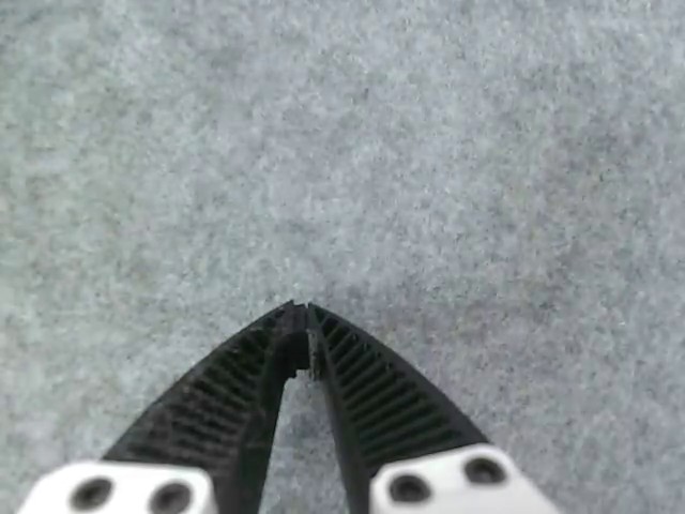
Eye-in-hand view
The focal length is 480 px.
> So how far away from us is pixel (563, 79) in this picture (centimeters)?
14.8 centimeters
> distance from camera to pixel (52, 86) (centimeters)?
13.0 centimeters
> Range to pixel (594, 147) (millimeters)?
148 millimeters
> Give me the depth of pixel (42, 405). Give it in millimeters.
127 millimeters
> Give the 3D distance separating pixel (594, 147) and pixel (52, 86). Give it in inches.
6.1 inches
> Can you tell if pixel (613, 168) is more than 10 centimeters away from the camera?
Yes
